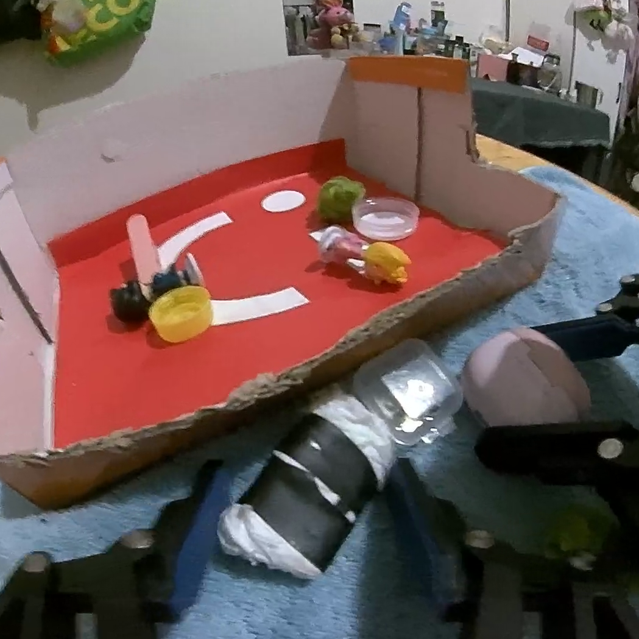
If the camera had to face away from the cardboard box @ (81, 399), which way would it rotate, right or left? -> Right.
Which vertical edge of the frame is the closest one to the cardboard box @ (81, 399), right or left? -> Left.
